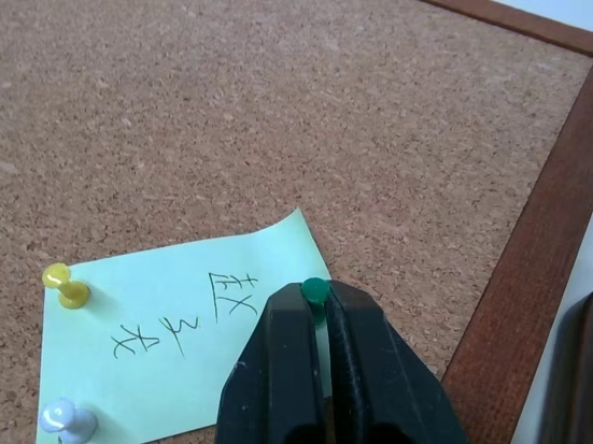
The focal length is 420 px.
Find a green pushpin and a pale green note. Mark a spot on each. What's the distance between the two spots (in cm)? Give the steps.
Green pushpin: pixel (315, 287), depth ≈ 9.8 cm
Pale green note: pixel (182, 305), depth ≈ 11.0 cm
Gap in the image plane ≈ 3.4 cm
Depth gap = 11.0 − 9.8 = 1.2 cm
Distance = √(gap in the image plane² + depth gap²) = √(3.4² + 1.2²) = 3.6 cm
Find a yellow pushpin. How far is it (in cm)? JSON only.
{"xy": [74, 292], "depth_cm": 10.8}
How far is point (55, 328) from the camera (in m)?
0.106
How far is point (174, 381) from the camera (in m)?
0.099
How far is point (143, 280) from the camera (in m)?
0.114
